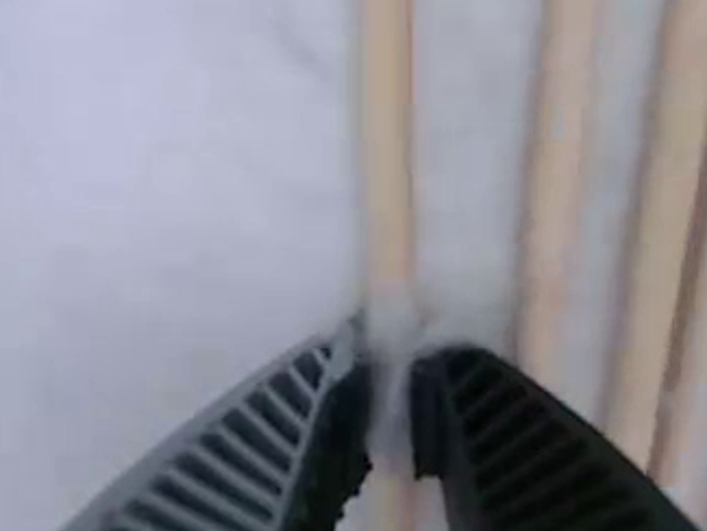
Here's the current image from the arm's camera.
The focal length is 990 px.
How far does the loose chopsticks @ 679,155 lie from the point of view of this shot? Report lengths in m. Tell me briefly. Maybe 0.133 m.
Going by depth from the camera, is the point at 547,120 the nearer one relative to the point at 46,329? Yes
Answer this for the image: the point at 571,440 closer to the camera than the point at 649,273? Yes
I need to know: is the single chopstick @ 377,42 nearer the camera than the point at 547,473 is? No
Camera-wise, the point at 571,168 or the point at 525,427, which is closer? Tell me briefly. That would be the point at 525,427.
